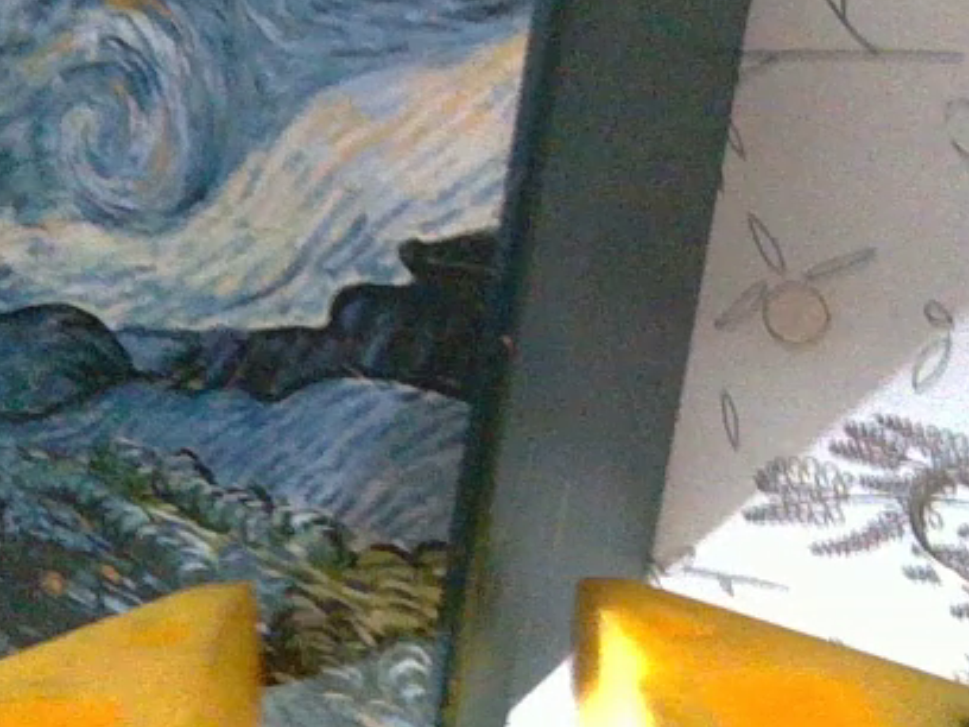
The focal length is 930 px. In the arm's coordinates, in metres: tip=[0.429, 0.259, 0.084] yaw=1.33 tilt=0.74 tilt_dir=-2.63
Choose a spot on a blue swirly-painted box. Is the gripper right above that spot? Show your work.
Blue swirly-painted box: at (243, 222)
Spot straight below the gripper: (417, 628)
Gap right in the picture: about -0.013 m
Gap up in the picture: about 0.041 m
Picture right, in the arm's axes = (cos(yaw), sin(yaw)) = (cos(1.33), sin(1.33)) = (0.238, 0.971)
Picture up, in the arm's axes = (-sin(yaw), cos(yaw)) = (-0.971, 0.238)
Move = gap right * picture right + gap up * picture up = -0.013 * (0.238, 0.971) + 0.041 * (-0.971, 0.238) = (-0.043, -0.003) m
Goal = tip + move = (0.429, 0.259) + (-0.043, -0.003) = (0.386, 0.256) m
Distance to move = sqrt((-0.043)^2 + (-0.003)^2) = 0.043 m
Lined up (within 0.02 m)? 0.043 >= 0.02, so no
